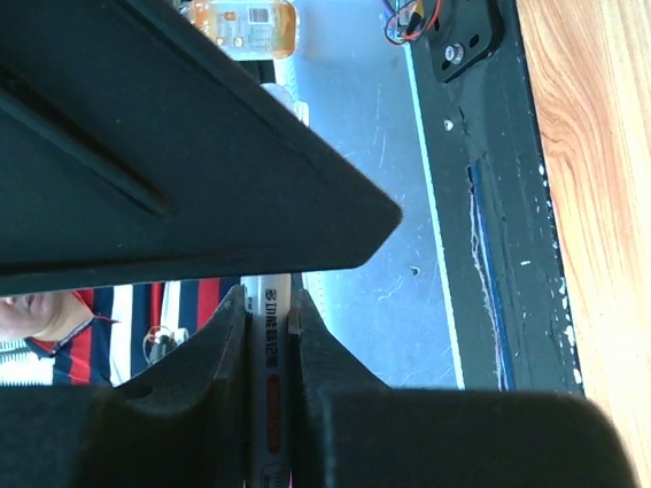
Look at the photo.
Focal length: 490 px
depth reading for pixel x=614, y=9 (m) ... 0.24
pixel x=590, y=256 distance to camera (m) ... 0.27
pixel x=506, y=279 depth (from camera) (m) ... 0.34
distance from pixel x=614, y=9 to pixel x=473, y=140 (m) ... 0.12
pixel x=332, y=277 distance from lens (m) ... 0.69
3D dist pixel x=332, y=277 to pixel x=377, y=63 (m) ... 0.31
Euclidean distance pixel x=586, y=154 to pixel x=590, y=256 (m) ... 0.05
